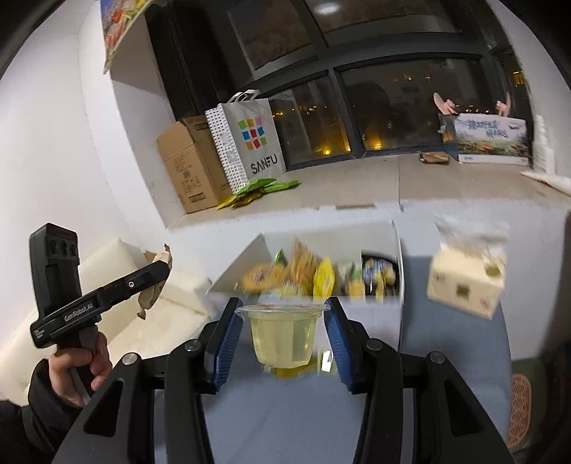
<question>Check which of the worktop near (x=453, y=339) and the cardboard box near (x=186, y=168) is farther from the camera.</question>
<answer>The cardboard box.</answer>
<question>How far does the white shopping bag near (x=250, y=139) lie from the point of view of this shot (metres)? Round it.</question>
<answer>It's 0.85 m away.</answer>
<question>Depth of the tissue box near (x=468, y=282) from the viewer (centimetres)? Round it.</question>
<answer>Roughly 23 cm from the viewpoint.</answer>
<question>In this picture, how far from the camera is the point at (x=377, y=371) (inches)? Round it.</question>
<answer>About 2 in from the camera.</answer>
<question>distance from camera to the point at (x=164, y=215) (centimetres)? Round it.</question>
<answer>Approximately 88 cm.</answer>
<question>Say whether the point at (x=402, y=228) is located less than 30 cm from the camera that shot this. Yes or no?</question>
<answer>no</answer>
